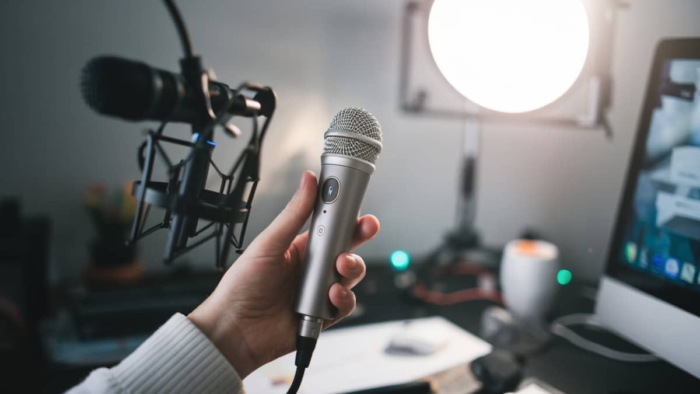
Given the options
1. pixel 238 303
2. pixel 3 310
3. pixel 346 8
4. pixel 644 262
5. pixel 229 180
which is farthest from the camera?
pixel 346 8

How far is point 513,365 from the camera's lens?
2.33ft

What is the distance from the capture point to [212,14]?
1072mm

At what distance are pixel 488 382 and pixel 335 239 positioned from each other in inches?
14.4

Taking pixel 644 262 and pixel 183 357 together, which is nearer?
pixel 183 357

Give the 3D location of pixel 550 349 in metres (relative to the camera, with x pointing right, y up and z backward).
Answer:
(0.37, -0.28, -0.85)

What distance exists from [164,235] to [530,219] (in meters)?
1.16

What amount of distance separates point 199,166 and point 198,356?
248mm

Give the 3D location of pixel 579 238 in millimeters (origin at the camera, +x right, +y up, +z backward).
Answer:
(619, -112, -1238)

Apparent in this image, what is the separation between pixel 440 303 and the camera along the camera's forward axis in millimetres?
1066

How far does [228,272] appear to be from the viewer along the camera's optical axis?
1.97 feet

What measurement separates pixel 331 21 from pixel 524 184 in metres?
0.73

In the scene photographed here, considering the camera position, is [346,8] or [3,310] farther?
[346,8]

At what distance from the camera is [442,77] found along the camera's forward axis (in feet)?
2.78

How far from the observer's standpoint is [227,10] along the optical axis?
1.09 meters

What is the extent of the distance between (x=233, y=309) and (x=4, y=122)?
2.61 ft

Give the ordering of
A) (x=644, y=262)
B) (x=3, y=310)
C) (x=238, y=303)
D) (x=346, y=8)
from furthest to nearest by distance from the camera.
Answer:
(x=346, y=8)
(x=3, y=310)
(x=644, y=262)
(x=238, y=303)

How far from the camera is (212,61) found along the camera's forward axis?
1045mm

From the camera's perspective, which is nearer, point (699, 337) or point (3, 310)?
point (699, 337)

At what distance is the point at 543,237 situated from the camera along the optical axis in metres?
1.35

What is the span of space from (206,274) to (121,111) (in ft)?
2.71

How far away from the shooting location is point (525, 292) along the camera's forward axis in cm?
93

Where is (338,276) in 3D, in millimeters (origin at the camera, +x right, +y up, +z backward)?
(-13, -91, -525)
